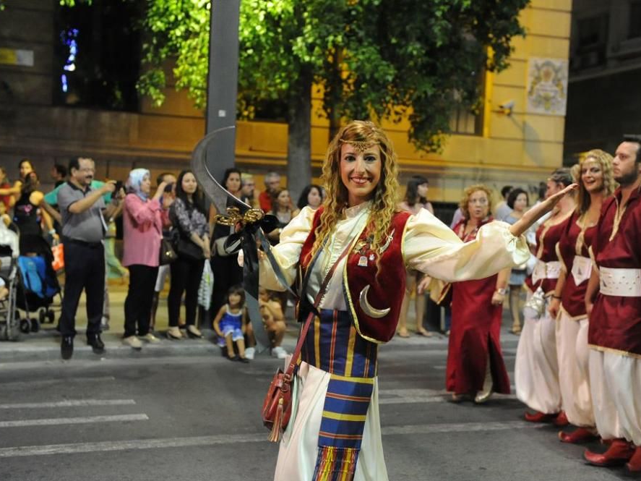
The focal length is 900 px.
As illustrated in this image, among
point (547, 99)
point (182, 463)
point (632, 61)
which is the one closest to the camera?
point (182, 463)

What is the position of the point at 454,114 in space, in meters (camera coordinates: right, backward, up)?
(2.92, -19.66, 2.74)

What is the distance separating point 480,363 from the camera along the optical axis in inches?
311

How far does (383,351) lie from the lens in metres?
10.7

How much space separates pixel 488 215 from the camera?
8253mm

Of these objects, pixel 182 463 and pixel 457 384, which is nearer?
pixel 182 463

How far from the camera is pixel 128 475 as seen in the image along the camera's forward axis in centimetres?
560

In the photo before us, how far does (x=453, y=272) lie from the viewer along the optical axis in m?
3.84

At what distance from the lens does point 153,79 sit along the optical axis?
599 inches

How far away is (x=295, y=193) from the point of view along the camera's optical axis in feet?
47.0

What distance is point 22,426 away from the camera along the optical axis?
672cm

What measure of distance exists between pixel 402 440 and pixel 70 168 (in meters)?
4.54

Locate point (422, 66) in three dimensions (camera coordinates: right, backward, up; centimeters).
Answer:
(161, -1424, 273)

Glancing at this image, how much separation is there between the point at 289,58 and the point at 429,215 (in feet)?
31.4

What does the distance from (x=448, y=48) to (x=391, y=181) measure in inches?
427

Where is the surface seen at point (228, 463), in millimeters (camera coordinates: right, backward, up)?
(-599, -5915, -1454)

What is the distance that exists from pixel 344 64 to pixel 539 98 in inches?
288

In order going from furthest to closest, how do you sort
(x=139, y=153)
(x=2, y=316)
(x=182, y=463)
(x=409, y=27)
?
(x=139, y=153) → (x=409, y=27) → (x=2, y=316) → (x=182, y=463)

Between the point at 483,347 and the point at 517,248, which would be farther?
the point at 483,347

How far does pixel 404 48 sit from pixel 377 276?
9.74 metres

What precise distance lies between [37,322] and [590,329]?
6.51 metres

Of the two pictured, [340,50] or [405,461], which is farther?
[340,50]

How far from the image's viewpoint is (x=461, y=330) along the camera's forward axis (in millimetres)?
7943
